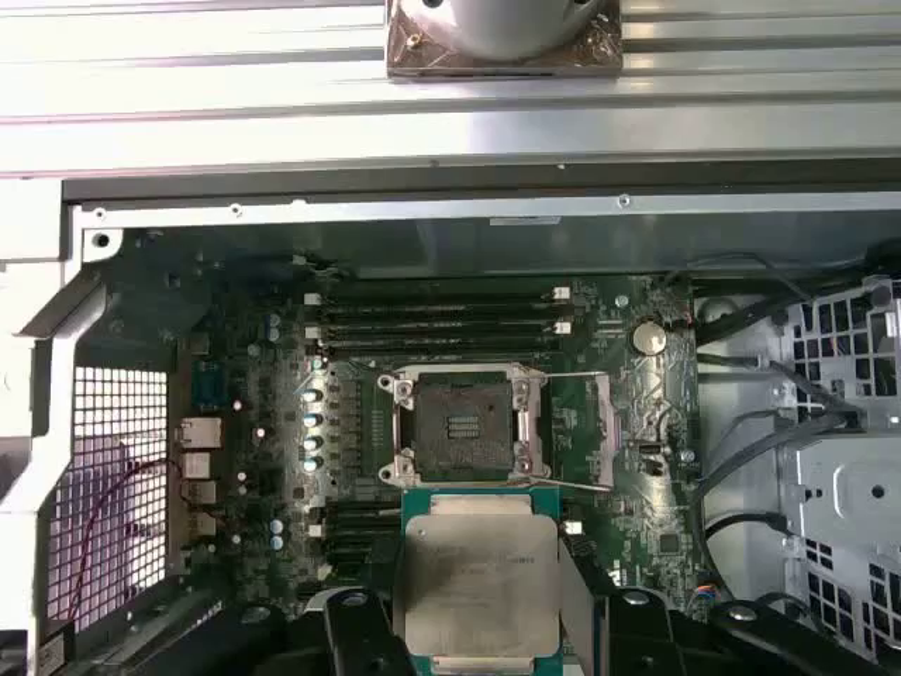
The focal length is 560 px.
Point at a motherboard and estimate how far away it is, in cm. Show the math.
Pixel: (358, 393)
Opposite edges: (216, 448), (697, 434)
Apparent size = sqrt((697 - 216)^2 + (448 - 434)^2) = 481 px
Physical size: about 28.4 cm
Distance = focal length * physical size / apparent size = 560 * 28.4 / 481 = 33.1 cm
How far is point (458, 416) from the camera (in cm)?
33.6
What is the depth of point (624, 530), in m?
0.333
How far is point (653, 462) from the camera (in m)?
0.332
